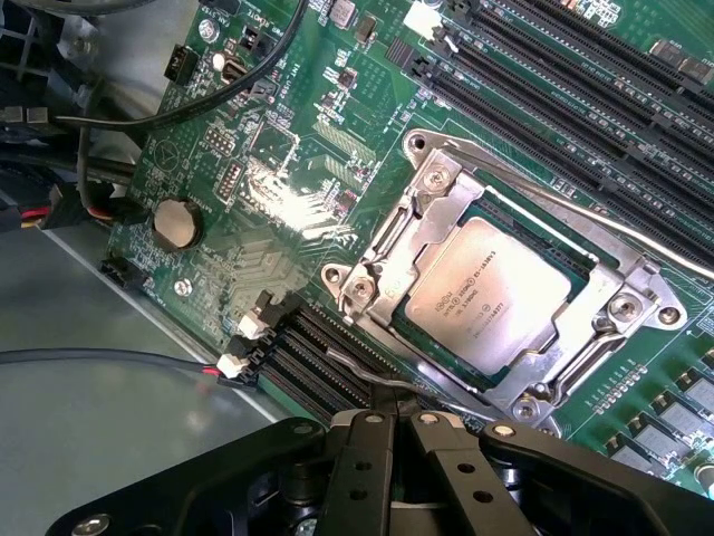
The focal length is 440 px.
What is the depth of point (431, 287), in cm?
14.7
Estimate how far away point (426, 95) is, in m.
0.141
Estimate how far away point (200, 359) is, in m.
0.186
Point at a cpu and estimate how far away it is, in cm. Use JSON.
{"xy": [485, 295], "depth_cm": 14.1}
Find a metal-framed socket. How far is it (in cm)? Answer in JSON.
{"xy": [385, 241], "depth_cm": 15.0}
